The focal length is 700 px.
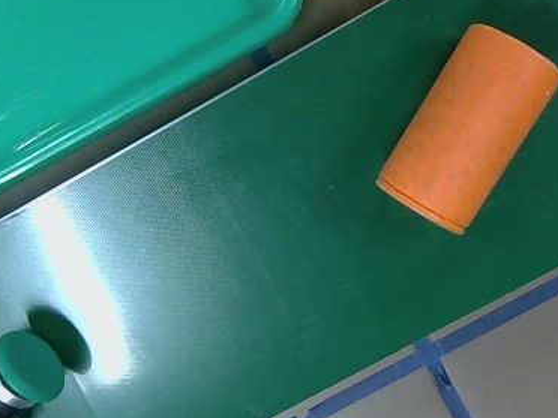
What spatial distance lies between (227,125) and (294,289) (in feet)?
0.28

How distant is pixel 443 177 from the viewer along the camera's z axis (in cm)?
29.4

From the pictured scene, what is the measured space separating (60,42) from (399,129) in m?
0.20

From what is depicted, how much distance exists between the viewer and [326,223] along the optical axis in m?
0.34

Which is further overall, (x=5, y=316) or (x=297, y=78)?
(x=5, y=316)

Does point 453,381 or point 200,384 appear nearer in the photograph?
point 200,384

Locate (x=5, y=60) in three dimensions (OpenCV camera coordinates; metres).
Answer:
(-0.152, -0.083, 0.398)

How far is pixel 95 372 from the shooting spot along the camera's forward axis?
35.4 cm

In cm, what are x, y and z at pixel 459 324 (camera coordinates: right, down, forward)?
(10.5, 6.7, 40.2)

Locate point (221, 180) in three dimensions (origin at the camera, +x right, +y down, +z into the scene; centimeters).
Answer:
(-2.7, -1.4, 33.5)

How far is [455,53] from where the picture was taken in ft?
1.00

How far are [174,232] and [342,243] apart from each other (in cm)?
8.1

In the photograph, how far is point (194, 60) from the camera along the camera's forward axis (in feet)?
1.21

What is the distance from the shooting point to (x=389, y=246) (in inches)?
13.16

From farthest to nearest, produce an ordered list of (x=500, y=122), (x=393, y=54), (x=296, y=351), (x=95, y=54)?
(x=95, y=54) > (x=296, y=351) > (x=393, y=54) > (x=500, y=122)

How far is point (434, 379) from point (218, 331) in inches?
5.58

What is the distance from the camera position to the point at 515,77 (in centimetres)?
28.6

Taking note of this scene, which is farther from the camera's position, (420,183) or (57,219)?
(57,219)

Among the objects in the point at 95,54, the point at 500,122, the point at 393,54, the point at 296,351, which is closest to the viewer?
the point at 500,122

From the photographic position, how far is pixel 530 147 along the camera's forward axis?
0.32 m

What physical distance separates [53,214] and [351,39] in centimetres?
16.5

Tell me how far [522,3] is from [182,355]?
234mm

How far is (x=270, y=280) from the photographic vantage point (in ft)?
1.12
